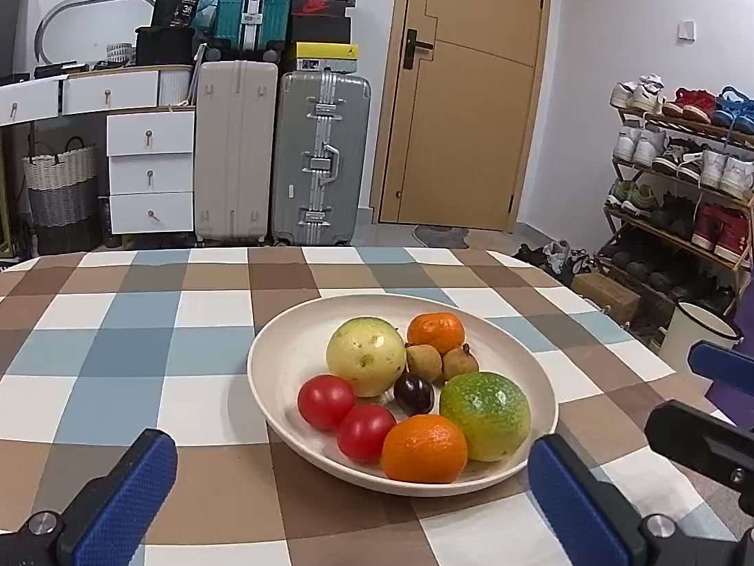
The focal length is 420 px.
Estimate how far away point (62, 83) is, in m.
1.106
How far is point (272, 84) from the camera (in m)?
1.356
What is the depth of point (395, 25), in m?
1.741
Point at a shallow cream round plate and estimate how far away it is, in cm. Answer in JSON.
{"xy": [288, 350], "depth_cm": 29.1}
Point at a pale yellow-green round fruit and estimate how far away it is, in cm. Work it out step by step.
Position in the image: (364, 353)
Edges: (338, 328), (395, 380)
Apparent size = √((395 − 338)² + (380 − 328)²) = 77 px
Physical size ≈ 4.5 cm
Depth = focal length × physical size ÷ apparent size = 420 × 4.5 ÷ 77 = 24.5 cm
